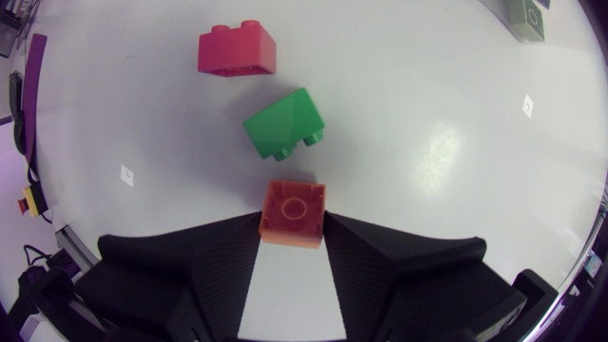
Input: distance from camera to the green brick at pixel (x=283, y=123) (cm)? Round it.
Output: Around 9 cm
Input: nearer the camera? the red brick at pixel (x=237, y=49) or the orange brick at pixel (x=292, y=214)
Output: The red brick
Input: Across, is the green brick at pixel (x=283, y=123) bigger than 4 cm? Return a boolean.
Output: False
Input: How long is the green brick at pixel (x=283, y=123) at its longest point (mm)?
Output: Around 31 mm
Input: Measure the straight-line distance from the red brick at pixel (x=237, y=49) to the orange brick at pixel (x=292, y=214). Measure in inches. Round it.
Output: Around 4 in
